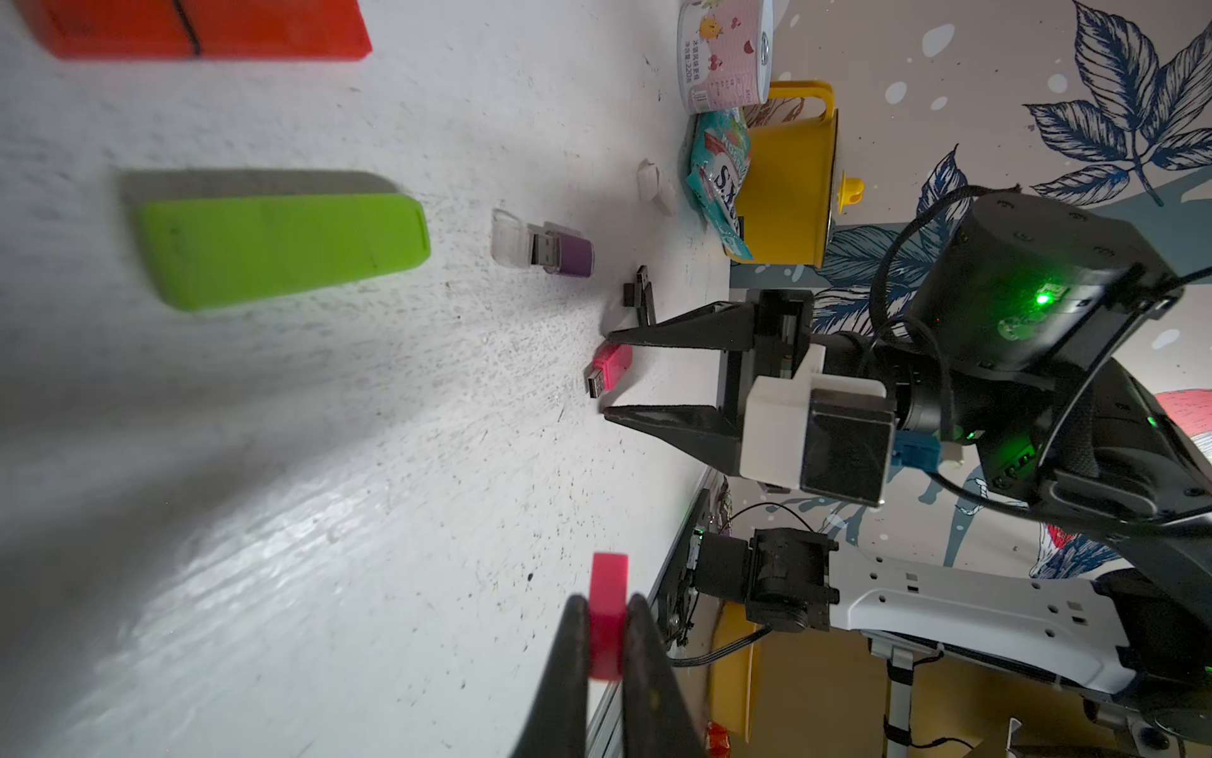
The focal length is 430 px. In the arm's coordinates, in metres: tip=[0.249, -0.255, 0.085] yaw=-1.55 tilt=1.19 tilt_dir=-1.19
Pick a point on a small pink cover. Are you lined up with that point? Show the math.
Small pink cover: pixel (608, 585)
Where the gripper would land if lowered straight down: (383, 546)
Error right in the image ≈ 0.000 m
Error up in the image ≈ 0.006 m (measured parallel to the ground, though from here the point appears below the landing spot)
Image right, in the arm's axes = (cos(yaw), sin(yaw)) = (cos(-1.55), sin(-1.55)) = (0.021, -1.000)
Image up, in the arm's axes = (-sin(yaw), cos(yaw)) = (1.000, 0.021)
Move = error right · image right + error up · image up = 0.000 · (0.021, -1.000) + 0.006 · (1.000, 0.021) = (0.006, 0.000) m
Target = tip + move = (0.249, -0.255) + (0.006, 0.000) = (0.255, -0.255) m
Length of the move = √(0.006² + 0.000²) = 0.006 m
Lined up (within 0.02 m)? 0.006 < 0.02, so yes
